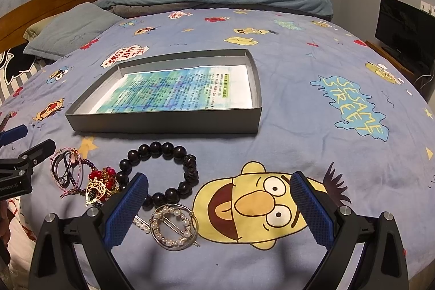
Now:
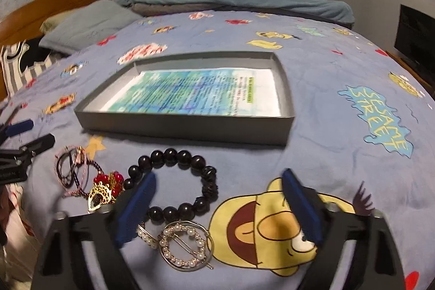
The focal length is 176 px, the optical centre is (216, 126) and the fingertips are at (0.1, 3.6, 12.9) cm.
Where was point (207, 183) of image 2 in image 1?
[188, 169]
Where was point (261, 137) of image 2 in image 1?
[234, 127]
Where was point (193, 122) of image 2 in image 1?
[174, 117]
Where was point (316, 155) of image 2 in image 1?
[286, 140]
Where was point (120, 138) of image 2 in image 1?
[110, 137]
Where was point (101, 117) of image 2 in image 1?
[91, 119]
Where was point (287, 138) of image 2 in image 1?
[258, 127]
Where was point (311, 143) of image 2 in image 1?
[281, 130]
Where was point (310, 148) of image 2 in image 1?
[280, 134]
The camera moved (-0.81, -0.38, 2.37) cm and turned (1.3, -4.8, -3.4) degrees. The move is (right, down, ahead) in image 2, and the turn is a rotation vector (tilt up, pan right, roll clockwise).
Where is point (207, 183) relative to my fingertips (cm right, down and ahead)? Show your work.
Same point in image 1: (188, 169)
Lens distortion: small
With the camera's turn undone = (188, 169) rotated by (-1.3, 4.8, 3.4) degrees = (200, 171)
Shift in y = 171 - 183 = -12 px
Pixels from centre = 171 - 126 = 45 px
Depth = (focal length × move down - pixels from centre × move ahead) / shift = (176 × (-0.38) - 45 × 2.37) / (-12) = (-66.88 - 106.65) / (-12) = -173.53 / (-12) = 14.5 cm
Right of the camera ≈ -0.8 cm
Down from the camera ≈ 4.9 cm
Offset = (right, down, depth) - fingertips = (-0.8, 4.9, 14.5) - (0.1, 3.6, 12.9) = (-0.9, 1.3, 1.6) cm
Between the fingers? maybe
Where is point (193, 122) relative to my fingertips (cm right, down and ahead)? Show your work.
Same point in image 1: (174, 117)
Lens distortion: small
With the camera's turn undone = (174, 117) rotated by (-1.3, 4.8, 3.4) degrees = (190, 119)
Shift in x = 190 - 193 = -3 px, too small to triangulate
Estimated depth ≈ 16.4 cm
Right of the camera = (x - centre x) × depth / focal length = (193 - 216) × 16.4 / 176 = -2.1 cm
Down from the camera = (y - centre y) × depth / focal length = (122 - 126) × 16.4 / 176 = -0.4 cm
Offset = (right, down, depth) - fingertips = (-2.1, -0.4, 16.4) - (0.1, 3.6, 12.9) = (-2.2, -4.0, 3.5) cm
Between the fingers? no
